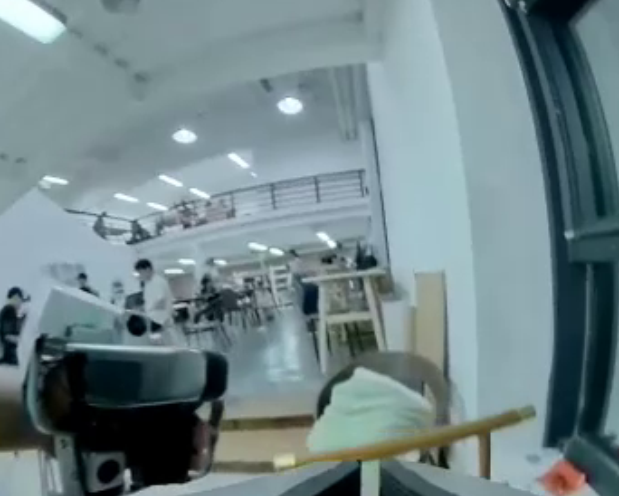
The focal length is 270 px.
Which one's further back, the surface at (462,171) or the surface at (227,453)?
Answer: The surface at (227,453).
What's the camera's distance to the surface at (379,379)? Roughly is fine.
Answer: 989 mm.
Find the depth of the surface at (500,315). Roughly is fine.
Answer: 597 mm.
